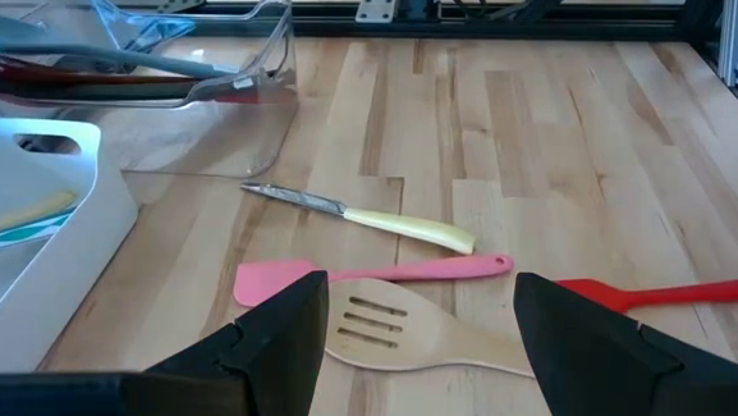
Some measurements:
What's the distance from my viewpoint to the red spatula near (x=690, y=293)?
About 27.9 cm

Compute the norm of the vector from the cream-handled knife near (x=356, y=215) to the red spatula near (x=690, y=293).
About 25.2 cm

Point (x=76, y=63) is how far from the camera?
About 38.8 cm

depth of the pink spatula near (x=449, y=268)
About 30.5 cm

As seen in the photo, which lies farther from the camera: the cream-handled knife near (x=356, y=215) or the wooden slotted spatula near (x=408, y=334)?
The cream-handled knife

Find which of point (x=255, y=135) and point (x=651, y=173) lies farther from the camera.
Point (x=255, y=135)

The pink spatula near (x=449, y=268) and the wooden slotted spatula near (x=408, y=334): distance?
About 6.1 cm

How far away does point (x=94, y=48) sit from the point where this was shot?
About 39.1 cm

